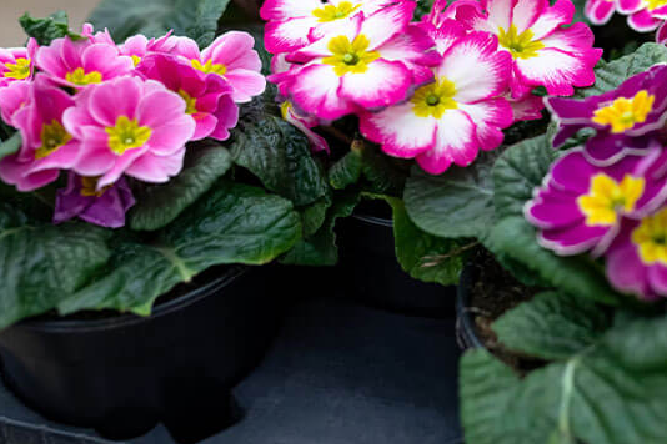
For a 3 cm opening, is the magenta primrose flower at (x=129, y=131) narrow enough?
no

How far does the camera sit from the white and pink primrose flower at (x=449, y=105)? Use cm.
54 cm

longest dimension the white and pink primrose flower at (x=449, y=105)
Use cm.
5 cm

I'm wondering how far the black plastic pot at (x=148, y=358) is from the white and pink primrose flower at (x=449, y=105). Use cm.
13 cm

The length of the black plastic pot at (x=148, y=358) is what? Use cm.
9 cm

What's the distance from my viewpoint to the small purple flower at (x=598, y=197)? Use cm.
49 cm

